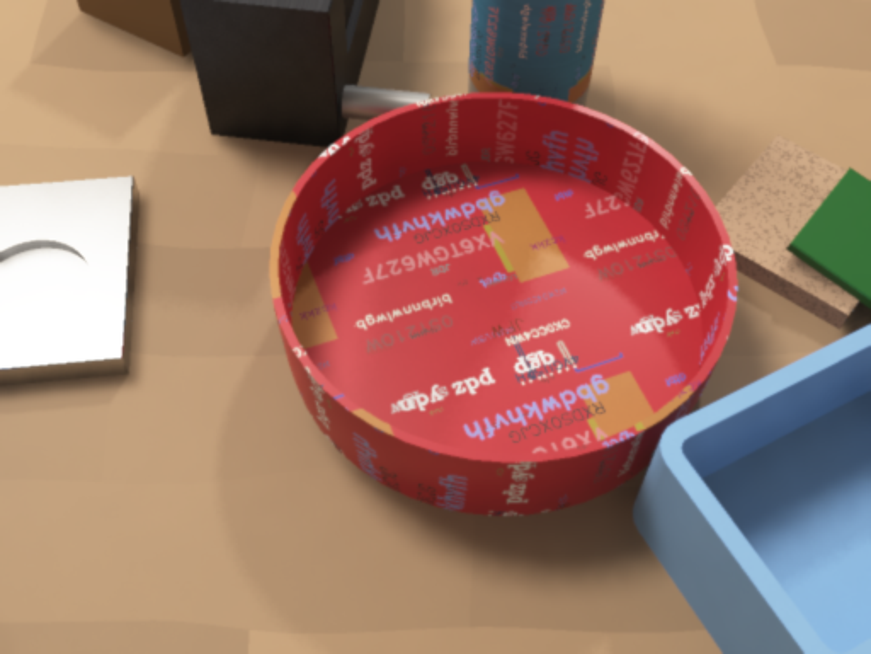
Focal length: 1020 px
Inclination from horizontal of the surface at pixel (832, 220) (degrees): 9 deg
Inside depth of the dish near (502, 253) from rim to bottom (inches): 1.1 in
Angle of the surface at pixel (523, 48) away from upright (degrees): 0 deg
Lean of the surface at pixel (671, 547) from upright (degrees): 0 deg
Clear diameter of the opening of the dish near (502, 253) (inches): 5.1 in
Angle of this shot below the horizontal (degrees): 55 deg
